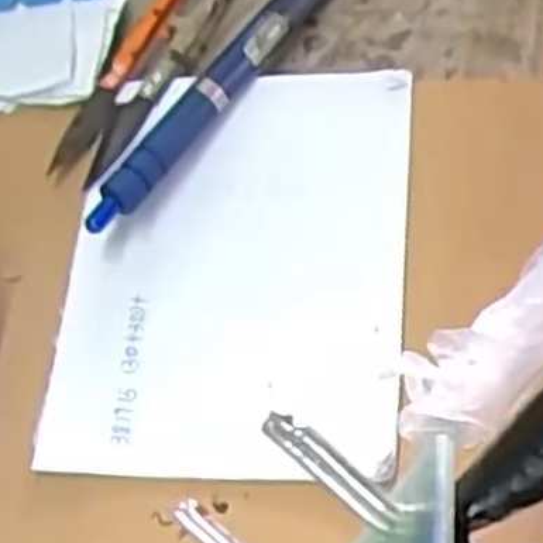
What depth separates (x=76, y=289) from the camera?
0.292 meters

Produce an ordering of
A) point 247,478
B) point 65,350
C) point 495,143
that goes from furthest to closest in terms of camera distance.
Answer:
1. point 495,143
2. point 65,350
3. point 247,478

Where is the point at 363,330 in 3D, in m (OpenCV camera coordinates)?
(0.025, 0.016, 0.268)

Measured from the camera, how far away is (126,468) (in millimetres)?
264

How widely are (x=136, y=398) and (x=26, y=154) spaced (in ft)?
0.302

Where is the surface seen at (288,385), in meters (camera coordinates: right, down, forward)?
(0.005, 0.030, 0.266)

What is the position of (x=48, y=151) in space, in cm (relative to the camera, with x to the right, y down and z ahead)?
(-6.8, -3.7, 31.6)

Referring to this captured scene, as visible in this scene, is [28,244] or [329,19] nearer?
[28,244]

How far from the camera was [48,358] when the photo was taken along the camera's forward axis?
0.283 m

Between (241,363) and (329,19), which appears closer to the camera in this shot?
(241,363)

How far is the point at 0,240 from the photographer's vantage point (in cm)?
30.6

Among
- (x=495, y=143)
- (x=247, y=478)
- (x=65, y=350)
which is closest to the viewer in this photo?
(x=247, y=478)

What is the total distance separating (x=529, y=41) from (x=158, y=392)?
16.1cm

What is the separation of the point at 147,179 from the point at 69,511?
0.094m

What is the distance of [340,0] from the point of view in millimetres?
337

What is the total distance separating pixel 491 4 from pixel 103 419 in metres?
0.181

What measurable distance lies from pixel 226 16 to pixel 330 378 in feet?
0.475

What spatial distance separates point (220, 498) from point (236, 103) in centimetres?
12.0

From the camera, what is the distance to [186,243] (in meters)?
0.291

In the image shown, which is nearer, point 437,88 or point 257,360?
point 257,360

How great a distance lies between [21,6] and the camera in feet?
1.132

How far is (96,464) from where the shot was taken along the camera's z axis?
10.43 inches

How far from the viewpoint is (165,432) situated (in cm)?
26.7
